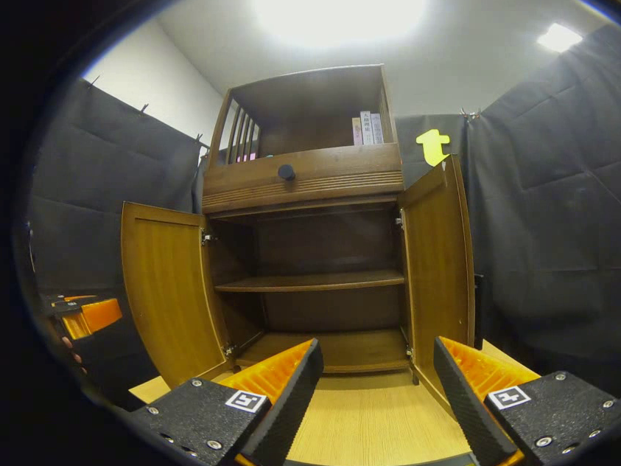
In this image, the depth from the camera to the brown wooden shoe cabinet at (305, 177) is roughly 58 cm.
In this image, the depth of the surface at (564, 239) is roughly 45 cm.
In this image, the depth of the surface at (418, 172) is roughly 125 cm.
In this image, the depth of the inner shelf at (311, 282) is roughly 62 cm.
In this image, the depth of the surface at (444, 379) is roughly 9 cm.
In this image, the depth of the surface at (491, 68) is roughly 94 cm.
